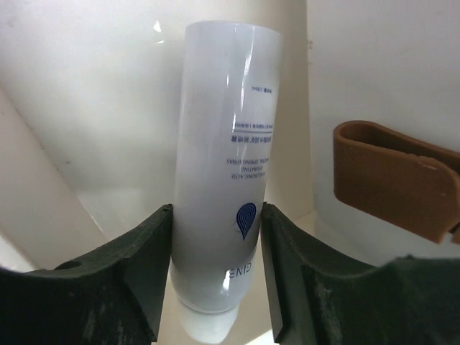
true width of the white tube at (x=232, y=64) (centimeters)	3.8
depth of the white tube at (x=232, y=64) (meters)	0.099
